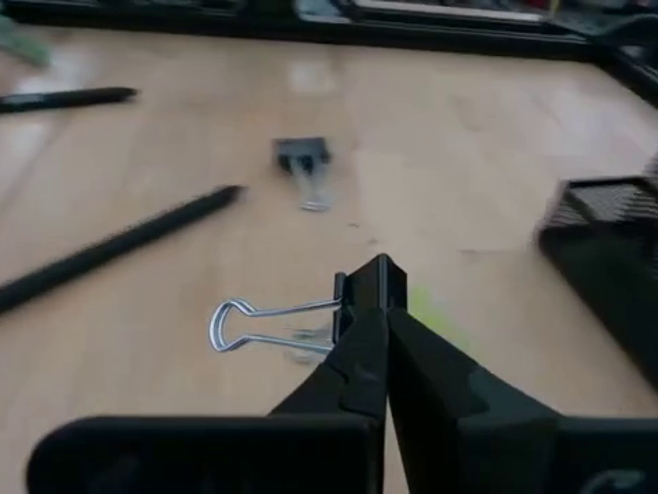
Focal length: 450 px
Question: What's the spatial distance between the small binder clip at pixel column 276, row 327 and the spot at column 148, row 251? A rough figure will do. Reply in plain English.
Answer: I'd say 3 inches.

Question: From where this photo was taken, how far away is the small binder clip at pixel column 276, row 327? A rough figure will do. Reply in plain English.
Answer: Around 7 inches.

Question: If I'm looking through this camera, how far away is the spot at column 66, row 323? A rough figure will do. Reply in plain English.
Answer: Maybe 7 inches.

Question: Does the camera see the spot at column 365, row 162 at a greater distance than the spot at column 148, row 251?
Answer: Yes

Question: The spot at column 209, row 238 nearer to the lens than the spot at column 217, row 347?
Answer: No

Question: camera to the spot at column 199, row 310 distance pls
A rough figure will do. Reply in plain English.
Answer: The depth is 8 inches.

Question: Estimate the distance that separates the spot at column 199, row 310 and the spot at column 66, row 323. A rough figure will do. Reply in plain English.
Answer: Roughly 2 inches in a straight line.

